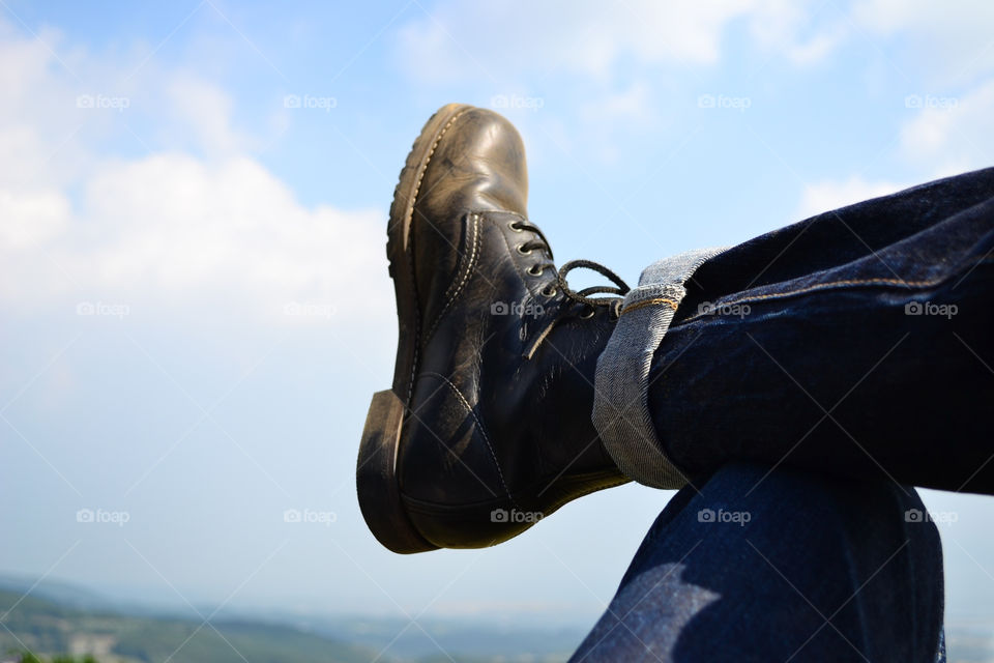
[request] What depth does the camera see the boot heel located at (384, 477) at?
[reply] 914 millimetres
[request] Report the point-to-point distance between the black leather boot located at (480, 352) and the boot sole located at (405, 365).
[reply] 88 millimetres
[request] What is the true 3D distance from the boot heel located at (384, 477) to pixel (477, 336)?
[reply] 118 millimetres
[request] I need to know if the black leather boot located at (480, 352) is closer than 520 millimetres to the camera. Write 1 for yes and 0 for no.
[reply] 0
